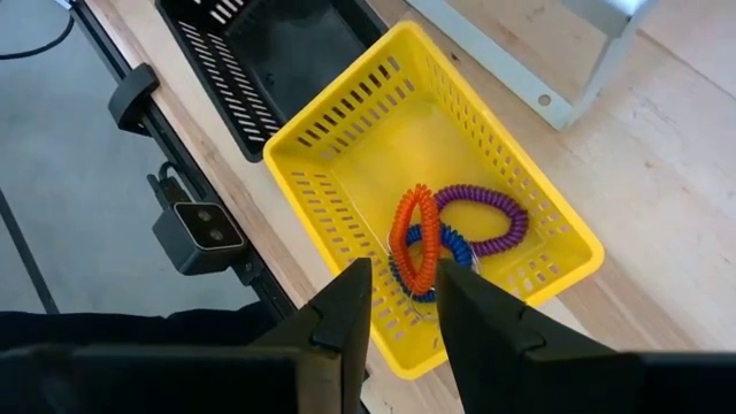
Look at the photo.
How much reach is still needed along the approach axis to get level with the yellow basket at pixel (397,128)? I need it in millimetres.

160 millimetres or so.

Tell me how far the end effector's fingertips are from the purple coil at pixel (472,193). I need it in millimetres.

Around 131 millimetres, I'd say.

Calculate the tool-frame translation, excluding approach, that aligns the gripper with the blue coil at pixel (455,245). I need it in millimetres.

You'd move 40 millimetres to the right and 40 millimetres down.

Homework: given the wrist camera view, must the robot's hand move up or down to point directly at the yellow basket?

In the picture, up.

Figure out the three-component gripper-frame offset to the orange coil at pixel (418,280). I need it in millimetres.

19 millimetres to the right, 61 millimetres down and 96 millimetres forward.

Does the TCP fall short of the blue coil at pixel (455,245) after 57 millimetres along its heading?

yes

